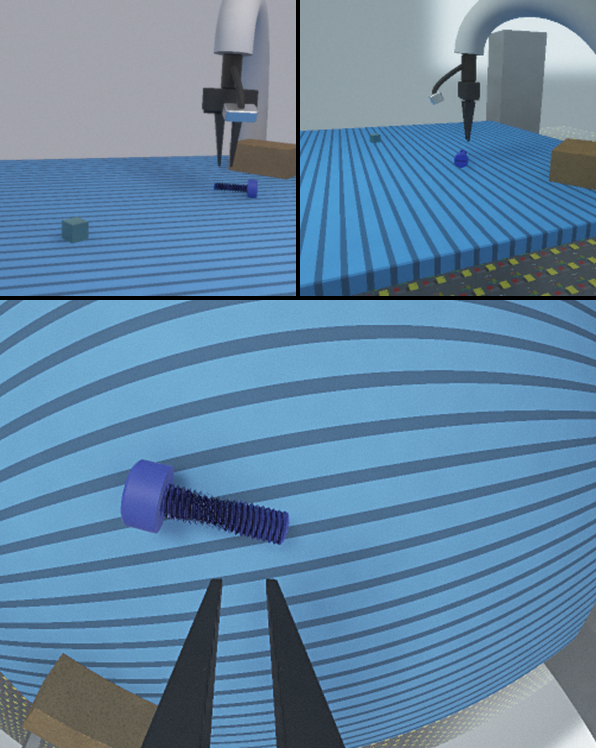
the spot at pixel [150, 421] vs the box at [89, 716] nearer: spot at pixel [150, 421]
viewer distance to the bolt at [187, 504] (cm): 14.4
line length the bolt at [187, 504] to the box at [89, 716] (cm): 24.4
the spot at pixel [9, 307] distance from lens (cm): 8.2
